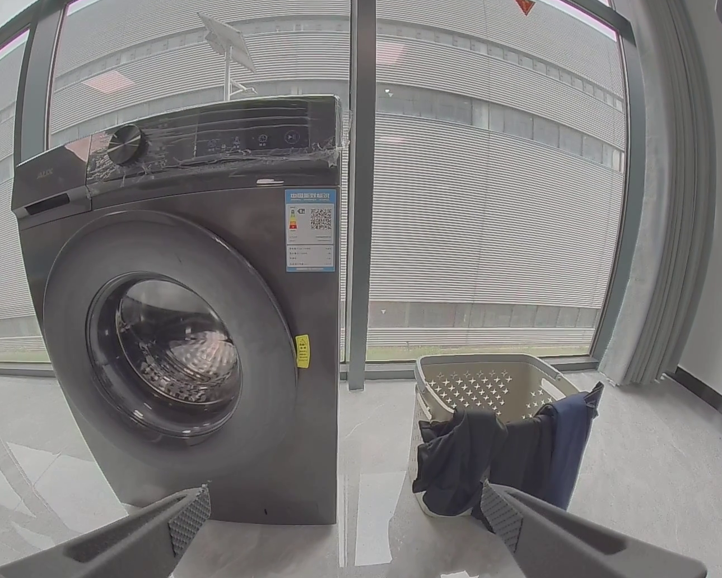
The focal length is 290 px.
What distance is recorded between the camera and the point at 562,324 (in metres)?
1.420

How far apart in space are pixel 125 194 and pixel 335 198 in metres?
0.298

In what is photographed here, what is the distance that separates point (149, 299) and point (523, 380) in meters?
0.912

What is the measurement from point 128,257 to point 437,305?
3.831 ft

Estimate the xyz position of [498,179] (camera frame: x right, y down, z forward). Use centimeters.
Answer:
(59.0, -48.9, 120.0)

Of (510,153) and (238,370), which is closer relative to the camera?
(238,370)

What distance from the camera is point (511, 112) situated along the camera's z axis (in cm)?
114.0

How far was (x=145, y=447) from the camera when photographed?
1.343 ft

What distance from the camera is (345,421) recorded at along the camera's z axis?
0.956m

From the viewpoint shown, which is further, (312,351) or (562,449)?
(562,449)

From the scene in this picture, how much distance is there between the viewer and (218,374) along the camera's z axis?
1.489 ft

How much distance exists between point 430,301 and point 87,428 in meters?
1.262

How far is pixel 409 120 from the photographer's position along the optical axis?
1103mm

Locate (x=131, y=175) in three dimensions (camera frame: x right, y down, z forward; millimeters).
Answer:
(-308, -171, 328)

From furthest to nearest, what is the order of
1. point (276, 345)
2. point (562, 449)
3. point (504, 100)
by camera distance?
point (504, 100) > point (562, 449) > point (276, 345)

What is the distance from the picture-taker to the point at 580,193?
1.266 m

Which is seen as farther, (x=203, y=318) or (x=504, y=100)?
(x=504, y=100)

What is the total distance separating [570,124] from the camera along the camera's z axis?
117.9 cm

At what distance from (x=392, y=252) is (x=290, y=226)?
86.5 centimetres

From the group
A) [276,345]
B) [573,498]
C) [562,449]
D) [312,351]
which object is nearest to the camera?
[276,345]

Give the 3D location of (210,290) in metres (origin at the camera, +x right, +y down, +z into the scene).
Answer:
(-0.201, -0.004, 0.365)

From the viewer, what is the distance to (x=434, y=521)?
564 millimetres

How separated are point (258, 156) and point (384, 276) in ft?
3.021
